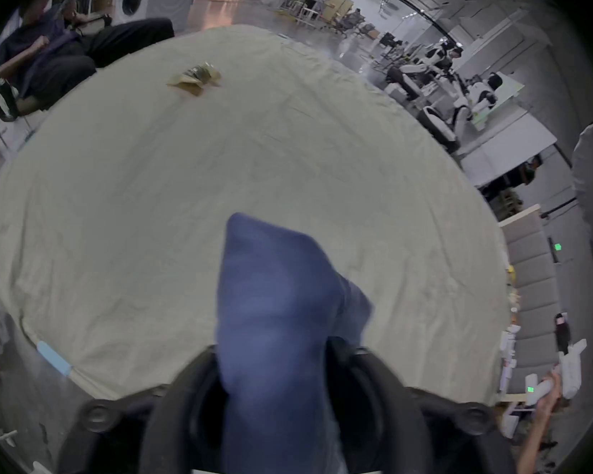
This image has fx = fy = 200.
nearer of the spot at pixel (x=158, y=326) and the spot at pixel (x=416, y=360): The spot at pixel (x=158, y=326).
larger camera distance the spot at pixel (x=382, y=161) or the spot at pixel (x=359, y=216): The spot at pixel (x=382, y=161).
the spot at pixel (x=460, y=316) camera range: 0.366 m.
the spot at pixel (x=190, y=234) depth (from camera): 0.196 m.
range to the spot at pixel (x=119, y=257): 0.154 m.
